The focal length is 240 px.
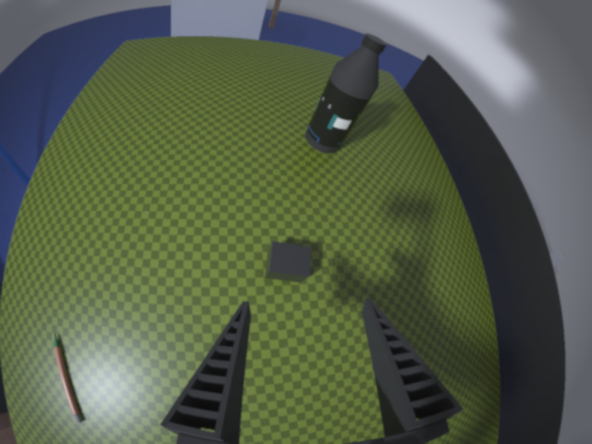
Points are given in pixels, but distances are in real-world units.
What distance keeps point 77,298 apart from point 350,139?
48.4 cm

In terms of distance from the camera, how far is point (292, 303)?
0.26m

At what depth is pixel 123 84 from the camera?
33.2cm

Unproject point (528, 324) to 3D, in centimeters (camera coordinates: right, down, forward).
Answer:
(50.7, 22.3, 30.2)

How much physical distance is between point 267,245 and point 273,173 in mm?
107

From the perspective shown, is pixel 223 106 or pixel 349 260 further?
pixel 223 106

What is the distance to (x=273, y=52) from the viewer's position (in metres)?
0.50

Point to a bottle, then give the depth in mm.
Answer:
(345,96), 274 mm

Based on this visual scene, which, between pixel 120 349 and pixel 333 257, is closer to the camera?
pixel 120 349

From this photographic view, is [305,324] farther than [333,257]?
No

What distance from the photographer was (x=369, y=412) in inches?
8.56

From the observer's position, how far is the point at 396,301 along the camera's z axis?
29.3cm

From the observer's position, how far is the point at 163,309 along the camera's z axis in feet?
0.70

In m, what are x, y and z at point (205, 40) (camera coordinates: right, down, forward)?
(-0.237, -0.478, 0.464)

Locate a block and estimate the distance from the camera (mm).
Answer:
[288,262], 242 mm

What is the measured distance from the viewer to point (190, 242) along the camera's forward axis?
10.03 inches

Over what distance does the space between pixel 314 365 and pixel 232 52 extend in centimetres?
63.8

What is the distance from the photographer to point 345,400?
220 millimetres

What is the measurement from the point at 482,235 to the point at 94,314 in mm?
746
